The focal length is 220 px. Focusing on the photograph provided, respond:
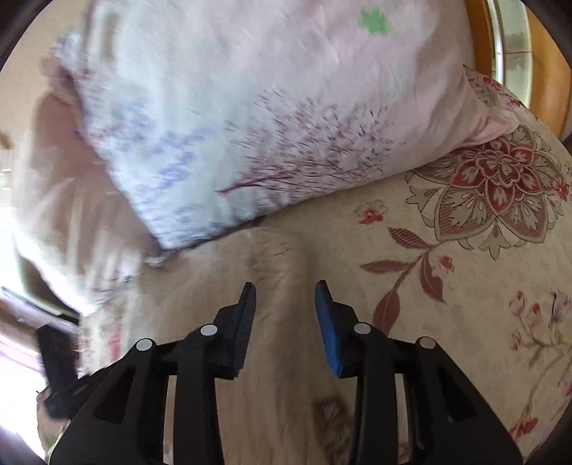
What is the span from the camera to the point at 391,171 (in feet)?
0.52

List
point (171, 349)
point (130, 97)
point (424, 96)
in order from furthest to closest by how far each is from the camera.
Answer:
point (130, 97)
point (424, 96)
point (171, 349)

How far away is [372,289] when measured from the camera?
0.15m

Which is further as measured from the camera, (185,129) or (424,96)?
(185,129)

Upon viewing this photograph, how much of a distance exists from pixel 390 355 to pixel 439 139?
0.16m

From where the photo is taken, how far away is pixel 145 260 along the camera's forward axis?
294 millimetres

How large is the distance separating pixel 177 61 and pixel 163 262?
265 millimetres

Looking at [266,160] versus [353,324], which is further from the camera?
[266,160]

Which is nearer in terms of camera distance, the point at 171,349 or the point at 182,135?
the point at 171,349

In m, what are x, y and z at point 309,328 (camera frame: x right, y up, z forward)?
(0.019, -0.075, 0.161)

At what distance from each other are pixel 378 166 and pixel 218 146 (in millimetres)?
120

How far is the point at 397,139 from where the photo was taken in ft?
0.43

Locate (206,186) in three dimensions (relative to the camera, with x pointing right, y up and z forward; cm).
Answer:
(-6.6, 3.9, 17.5)

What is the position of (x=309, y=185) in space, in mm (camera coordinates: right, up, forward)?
(19, 37, 169)

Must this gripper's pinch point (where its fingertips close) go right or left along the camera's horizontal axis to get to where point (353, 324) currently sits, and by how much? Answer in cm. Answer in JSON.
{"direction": "right", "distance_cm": 2.7}

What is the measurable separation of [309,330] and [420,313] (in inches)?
3.36

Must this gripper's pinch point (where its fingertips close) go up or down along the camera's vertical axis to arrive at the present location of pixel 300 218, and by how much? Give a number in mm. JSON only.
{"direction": "up", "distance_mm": 50}

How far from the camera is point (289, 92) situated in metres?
0.12

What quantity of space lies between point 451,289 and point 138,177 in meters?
0.29

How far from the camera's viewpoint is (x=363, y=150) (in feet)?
0.46

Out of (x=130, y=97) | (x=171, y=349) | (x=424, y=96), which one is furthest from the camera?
(x=130, y=97)

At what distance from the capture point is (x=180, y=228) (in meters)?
0.22

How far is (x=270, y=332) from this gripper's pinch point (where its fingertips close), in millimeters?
45

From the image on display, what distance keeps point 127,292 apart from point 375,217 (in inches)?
15.54

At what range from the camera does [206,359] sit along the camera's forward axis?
62 mm

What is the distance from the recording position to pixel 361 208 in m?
0.18

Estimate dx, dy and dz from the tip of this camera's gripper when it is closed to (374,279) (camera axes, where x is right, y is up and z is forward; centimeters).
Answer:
(6.5, 0.1, 2.4)
